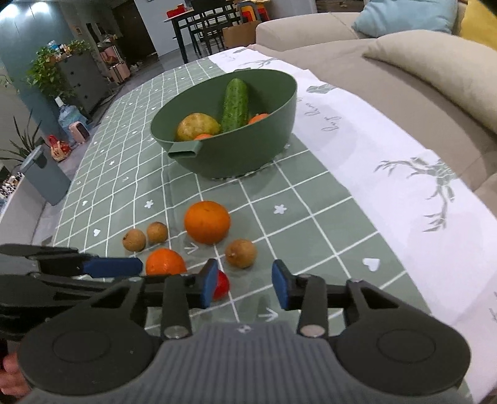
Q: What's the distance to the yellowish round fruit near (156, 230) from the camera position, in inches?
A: 9.3 inches
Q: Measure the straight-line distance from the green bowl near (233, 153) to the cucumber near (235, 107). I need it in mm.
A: 111 millimetres
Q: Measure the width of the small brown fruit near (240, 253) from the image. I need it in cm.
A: 2.6 centimetres
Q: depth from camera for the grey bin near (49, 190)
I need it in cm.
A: 118.0 centimetres
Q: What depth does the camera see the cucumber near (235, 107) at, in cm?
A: 29.8 centimetres
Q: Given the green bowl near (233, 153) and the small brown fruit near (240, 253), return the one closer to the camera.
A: the small brown fruit
